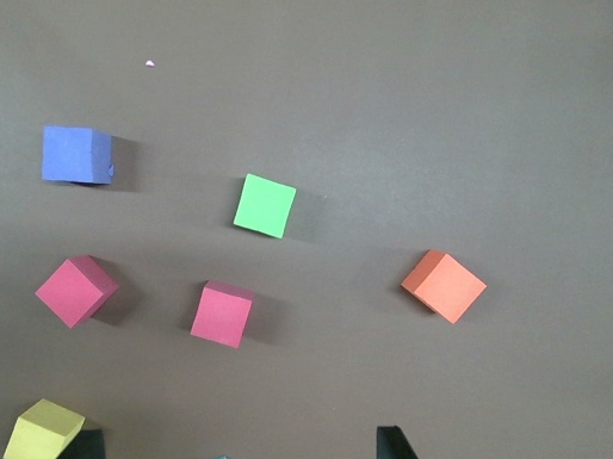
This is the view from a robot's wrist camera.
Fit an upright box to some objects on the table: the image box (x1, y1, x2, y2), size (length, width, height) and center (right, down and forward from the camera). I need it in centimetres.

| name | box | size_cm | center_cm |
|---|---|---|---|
| blue cube | [42, 126, 113, 185] | [6.4, 6.1, 6.1] | [-26.8, -8.7, 54.3] |
| orange cube | [401, 250, 487, 324] | [7.0, 6.0, 6.1] | [15.9, 6.5, 56.7] |
| pink cube | [36, 255, 118, 328] | [7.0, 6.5, 6.0] | [-27.5, 7.2, 55.0] |

